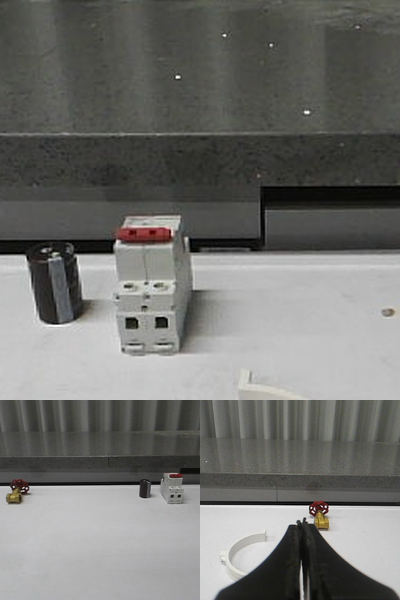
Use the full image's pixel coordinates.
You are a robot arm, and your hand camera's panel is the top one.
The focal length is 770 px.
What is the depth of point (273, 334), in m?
0.481
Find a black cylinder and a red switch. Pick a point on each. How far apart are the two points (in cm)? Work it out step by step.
Black cylinder: pixel (55, 281), depth ≈ 48.3 cm
Red switch: pixel (153, 287), depth ≈ 44.9 cm
Offset across the image ≈ 6.6 cm
Depth offset = 48.3 - 44.9 = 3.4 cm
Total distance = √(offset across the image² + depth offset²) = √(6.6² + 3.4²) = 7.4 cm
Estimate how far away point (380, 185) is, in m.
0.568
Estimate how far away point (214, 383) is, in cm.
43.9
